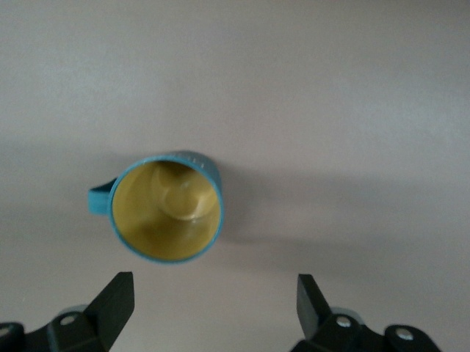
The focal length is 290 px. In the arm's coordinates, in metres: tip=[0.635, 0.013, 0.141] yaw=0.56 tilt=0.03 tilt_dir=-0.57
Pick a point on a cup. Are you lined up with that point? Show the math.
Cup: pixel (167, 213)
Going straight down, the gripper lands at: (224, 214)
Error right in the picture ≈ -0.059 m
Error up in the picture ≈ 0.003 m
Picture right, in the arm's axes = (cos(yaw), sin(yaw)) = (cos(0.56), sin(0.56)) = (0.847, 0.531)
Picture up, in the arm's axes = (-sin(yaw), cos(yaw)) = (-0.531, 0.847)
Move = error right × picture right + error up × picture up = -0.059 × (0.847, 0.531) + 0.003 × (-0.531, 0.847) = (-0.052, -0.029) m
Target = tip + move = (0.635, 0.013) + (-0.052, -0.029) = (0.583, -0.016) m
Length of the move = √((-0.052)² + (-0.029)²) = 0.060 m
Lined up (within 0.02 m)? 0.060 ≥ 0.02, so no
